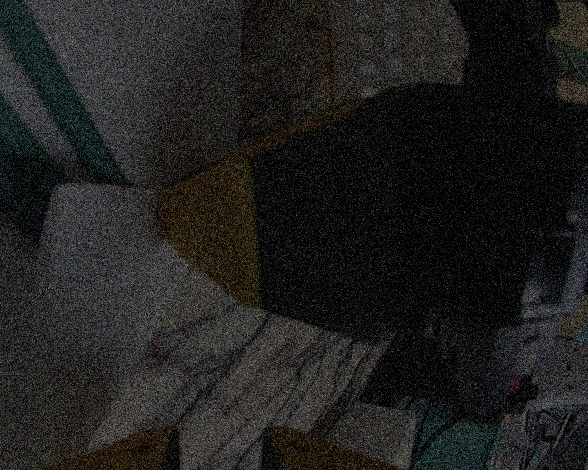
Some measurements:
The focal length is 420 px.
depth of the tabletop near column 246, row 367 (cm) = 16.2
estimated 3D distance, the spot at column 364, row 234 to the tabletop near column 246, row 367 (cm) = 9.8
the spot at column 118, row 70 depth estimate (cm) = 9.9
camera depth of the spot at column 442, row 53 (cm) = 17.9
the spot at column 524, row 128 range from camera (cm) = 7.1
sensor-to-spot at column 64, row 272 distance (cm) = 8.6
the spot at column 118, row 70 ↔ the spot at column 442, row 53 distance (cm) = 15.4
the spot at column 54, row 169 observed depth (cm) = 8.3
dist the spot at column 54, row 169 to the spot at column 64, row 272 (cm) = 2.5
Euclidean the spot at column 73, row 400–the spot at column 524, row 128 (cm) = 12.4
